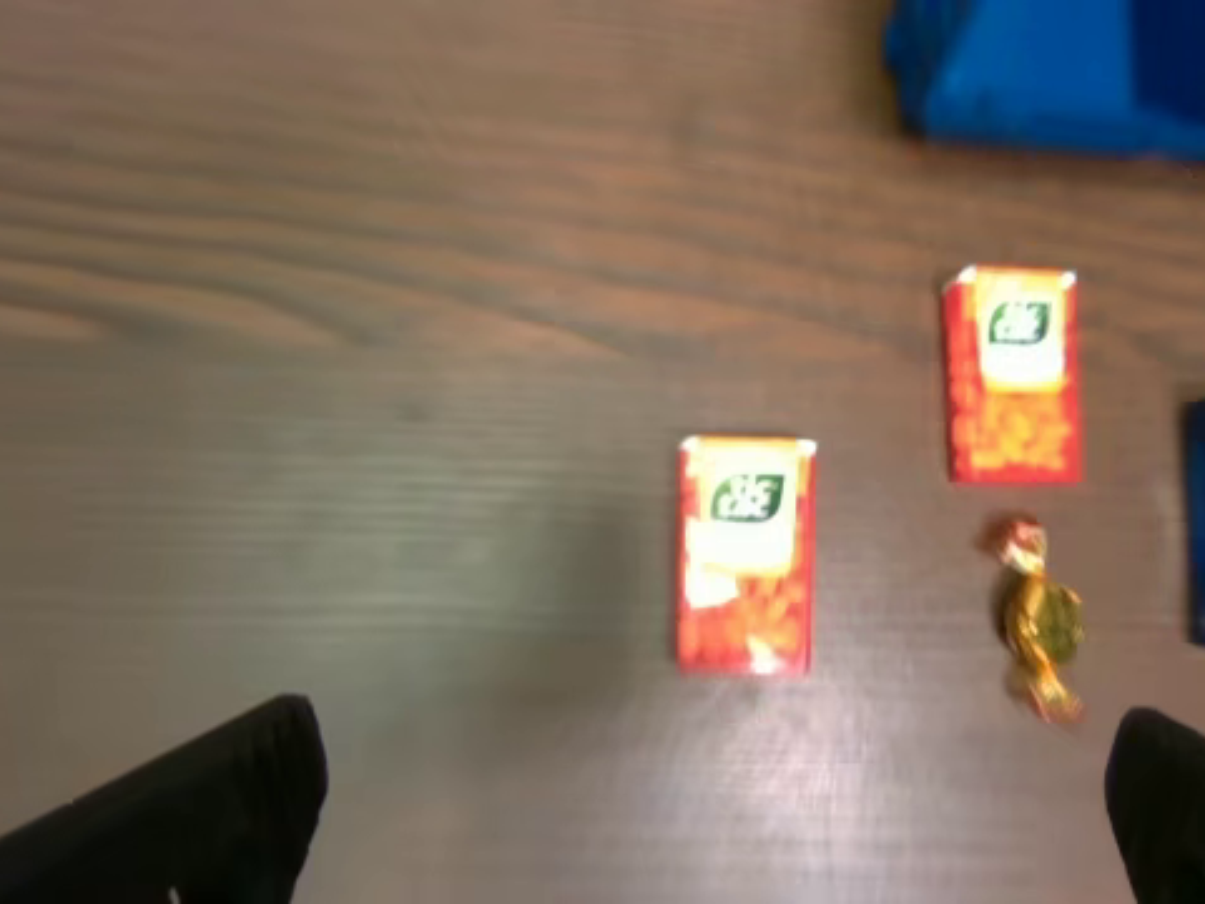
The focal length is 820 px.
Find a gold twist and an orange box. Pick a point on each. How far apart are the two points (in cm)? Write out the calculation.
Gold twist: pixel (1035, 616), depth ≈ 23.2 cm
Orange box: pixel (746, 553), depth ≈ 22.0 cm
Offset across the image ≈ 8.6 cm
Depth offset = 23.2 - 22.0 = 1.2 cm
Total distance = √(offset across the image² + depth offset²) = √(8.6² + 1.2²) = 8.7 cm
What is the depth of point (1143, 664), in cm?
24.6
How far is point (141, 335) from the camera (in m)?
0.221
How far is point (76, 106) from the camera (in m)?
0.226
